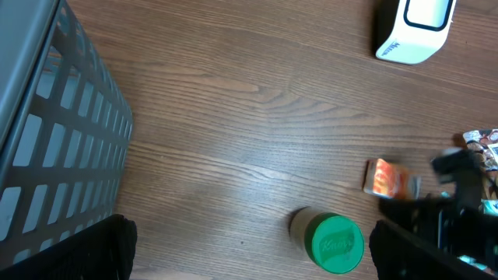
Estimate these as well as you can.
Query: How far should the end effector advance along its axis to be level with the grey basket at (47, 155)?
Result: 5.3 cm in the pointing direction.
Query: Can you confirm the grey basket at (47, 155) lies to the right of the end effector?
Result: No.
